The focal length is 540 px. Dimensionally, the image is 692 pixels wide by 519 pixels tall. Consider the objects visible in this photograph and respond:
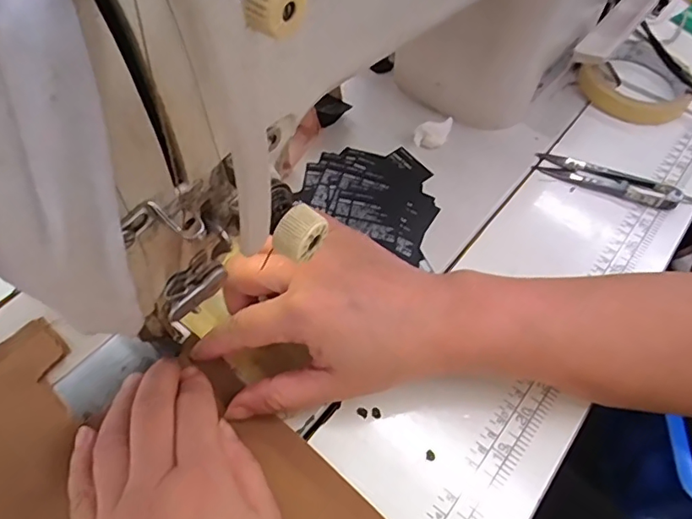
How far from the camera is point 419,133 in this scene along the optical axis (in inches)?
15.21

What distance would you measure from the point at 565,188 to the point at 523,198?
3.2 cm

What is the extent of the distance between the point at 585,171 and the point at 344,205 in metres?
0.182

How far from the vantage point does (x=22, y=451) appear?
26.5 centimetres

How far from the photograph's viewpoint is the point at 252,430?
0.902 feet

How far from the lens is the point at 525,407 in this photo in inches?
11.46

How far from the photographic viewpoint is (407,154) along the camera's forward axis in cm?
39.1

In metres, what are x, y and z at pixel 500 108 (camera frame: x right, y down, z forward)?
(0.117, -0.114, 0.401)

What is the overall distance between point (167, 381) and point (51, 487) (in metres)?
0.070

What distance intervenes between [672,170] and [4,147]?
425 mm

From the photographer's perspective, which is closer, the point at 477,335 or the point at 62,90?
the point at 62,90

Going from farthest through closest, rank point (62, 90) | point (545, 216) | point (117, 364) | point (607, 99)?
point (607, 99) > point (545, 216) > point (117, 364) > point (62, 90)

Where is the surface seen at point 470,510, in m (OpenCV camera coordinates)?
(0.061, 0.123, 0.261)

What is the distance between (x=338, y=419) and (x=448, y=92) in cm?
25.5

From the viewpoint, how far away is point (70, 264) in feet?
0.488

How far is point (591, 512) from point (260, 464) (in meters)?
0.328

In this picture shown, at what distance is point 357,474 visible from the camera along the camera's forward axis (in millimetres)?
268

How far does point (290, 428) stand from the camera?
27.8 centimetres

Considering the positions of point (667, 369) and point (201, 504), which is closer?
point (201, 504)

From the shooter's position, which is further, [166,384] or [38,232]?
[166,384]

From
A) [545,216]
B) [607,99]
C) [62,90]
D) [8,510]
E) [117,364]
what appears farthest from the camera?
[607,99]

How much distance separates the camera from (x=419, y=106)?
418 mm

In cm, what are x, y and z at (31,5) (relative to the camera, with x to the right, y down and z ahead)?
(-6.3, -5.1, 11.2)
